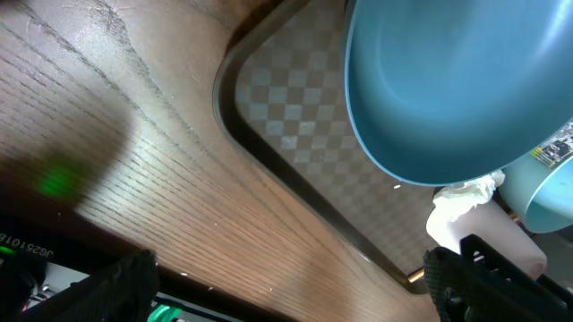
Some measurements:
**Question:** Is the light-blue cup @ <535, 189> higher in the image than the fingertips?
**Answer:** Yes.

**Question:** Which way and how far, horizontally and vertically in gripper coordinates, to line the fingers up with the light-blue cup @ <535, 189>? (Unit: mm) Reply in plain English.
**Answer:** The alignment correction needed for the light-blue cup @ <535, 189> in the end effector's frame is 219 mm right and 61 mm down.

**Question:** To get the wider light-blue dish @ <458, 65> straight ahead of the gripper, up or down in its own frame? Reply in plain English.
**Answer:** In the tool frame, pointing straight at the wider light-blue dish @ <458, 65> requires the gripper to move up.

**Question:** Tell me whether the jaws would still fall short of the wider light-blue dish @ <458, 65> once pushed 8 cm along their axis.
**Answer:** Yes

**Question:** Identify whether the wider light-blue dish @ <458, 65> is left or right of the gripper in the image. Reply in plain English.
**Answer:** Measured against the claw, the wider light-blue dish @ <458, 65> lies right.

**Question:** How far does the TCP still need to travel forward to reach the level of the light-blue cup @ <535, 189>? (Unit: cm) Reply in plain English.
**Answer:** The axial distance from the jaws to the light-blue cup @ <535, 189> is 14.8 cm.

